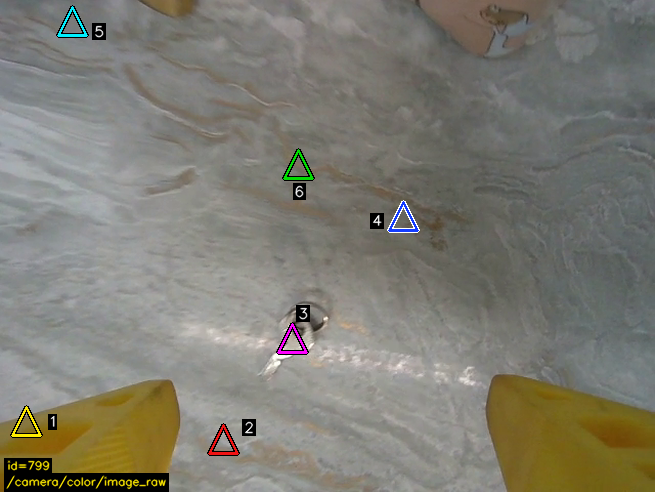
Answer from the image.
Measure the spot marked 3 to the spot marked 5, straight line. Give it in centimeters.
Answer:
15.6 cm.
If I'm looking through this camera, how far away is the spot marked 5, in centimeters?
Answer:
16.1 cm.
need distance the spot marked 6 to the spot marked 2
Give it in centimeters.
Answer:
12.2 cm.
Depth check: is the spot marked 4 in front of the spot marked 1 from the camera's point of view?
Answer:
No.
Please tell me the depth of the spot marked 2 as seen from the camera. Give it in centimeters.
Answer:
17.3 cm.
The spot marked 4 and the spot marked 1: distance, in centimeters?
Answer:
11.5 cm.
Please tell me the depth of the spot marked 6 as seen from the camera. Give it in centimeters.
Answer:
14.8 cm.
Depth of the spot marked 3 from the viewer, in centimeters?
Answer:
15.8 cm.
